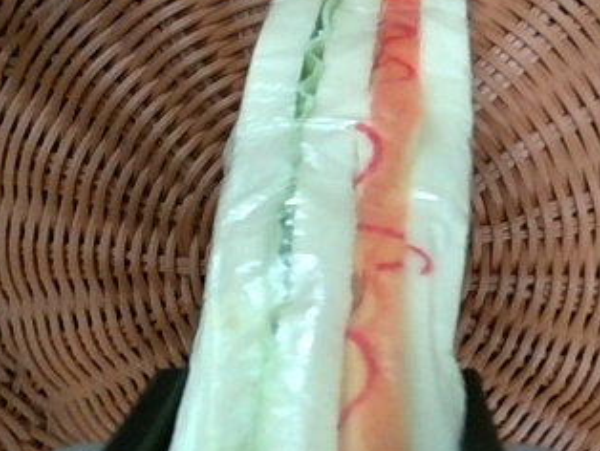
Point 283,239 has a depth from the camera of 133 millimeters.
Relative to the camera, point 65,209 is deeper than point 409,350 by 98 millimeters.
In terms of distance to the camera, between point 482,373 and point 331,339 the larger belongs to point 482,373.
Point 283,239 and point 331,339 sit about 20 millimeters from each other.
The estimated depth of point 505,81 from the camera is 199 millimeters.
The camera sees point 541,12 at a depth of 193 millimeters.
